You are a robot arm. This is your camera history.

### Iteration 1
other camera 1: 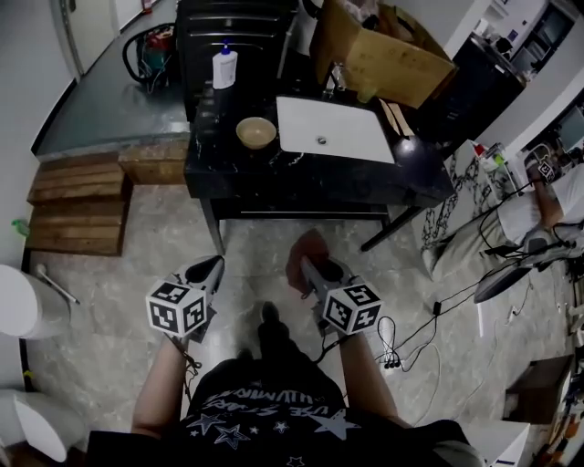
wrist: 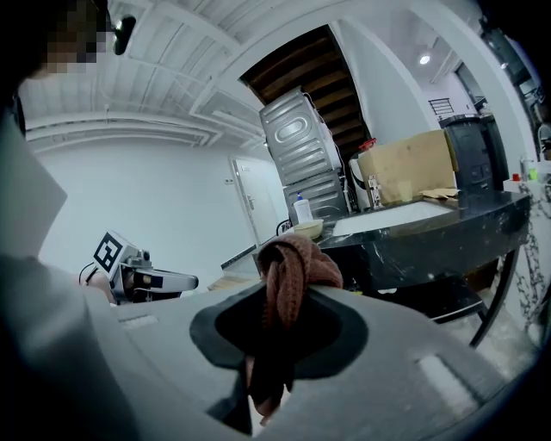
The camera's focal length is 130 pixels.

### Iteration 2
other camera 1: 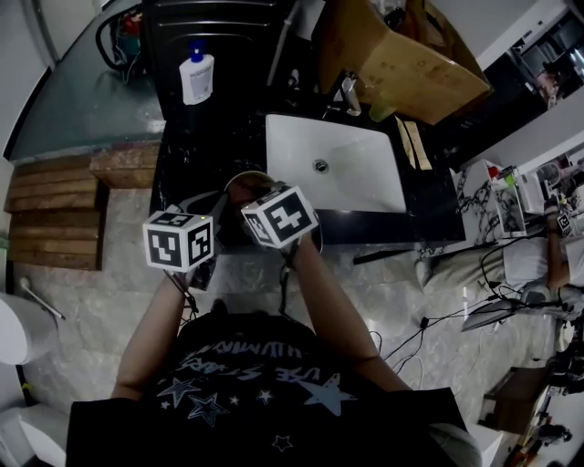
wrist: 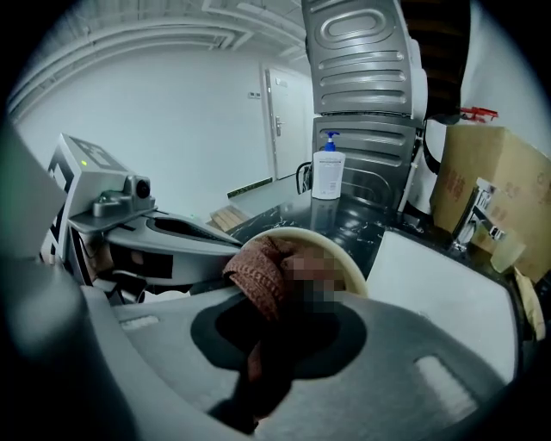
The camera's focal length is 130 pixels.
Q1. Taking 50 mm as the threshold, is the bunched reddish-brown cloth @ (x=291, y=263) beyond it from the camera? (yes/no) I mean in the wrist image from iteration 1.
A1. Yes

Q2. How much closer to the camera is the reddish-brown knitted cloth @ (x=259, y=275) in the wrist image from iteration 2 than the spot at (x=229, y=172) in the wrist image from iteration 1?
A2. 2486 mm

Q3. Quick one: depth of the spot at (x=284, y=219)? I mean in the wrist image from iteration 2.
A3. 324 mm

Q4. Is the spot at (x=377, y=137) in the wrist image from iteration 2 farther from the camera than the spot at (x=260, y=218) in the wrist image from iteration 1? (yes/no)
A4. No

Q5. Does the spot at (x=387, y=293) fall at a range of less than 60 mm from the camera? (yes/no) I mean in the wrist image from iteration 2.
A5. No

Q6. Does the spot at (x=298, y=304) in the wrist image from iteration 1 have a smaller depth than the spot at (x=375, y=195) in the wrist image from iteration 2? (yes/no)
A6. Yes

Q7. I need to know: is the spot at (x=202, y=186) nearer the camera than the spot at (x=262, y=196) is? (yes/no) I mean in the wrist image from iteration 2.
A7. Yes

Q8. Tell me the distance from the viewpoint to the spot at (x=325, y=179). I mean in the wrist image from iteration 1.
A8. 996 mm

